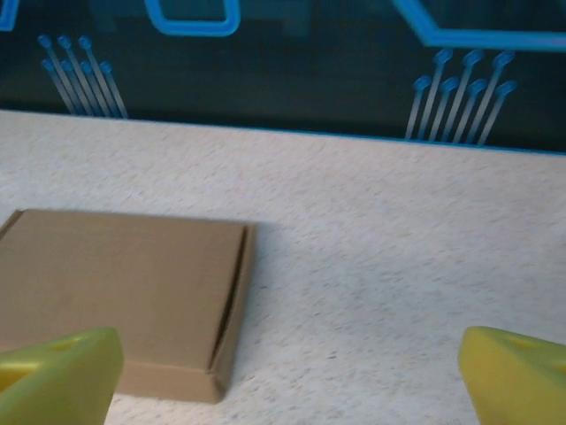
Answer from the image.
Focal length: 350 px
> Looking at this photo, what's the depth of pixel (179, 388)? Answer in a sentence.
Pixel (179, 388) sits 29.3 cm from the camera.
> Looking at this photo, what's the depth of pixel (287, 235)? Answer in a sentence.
Pixel (287, 235) sits 42.6 cm from the camera.
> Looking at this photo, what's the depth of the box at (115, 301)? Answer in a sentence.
The box at (115, 301) sits 31.6 cm from the camera.
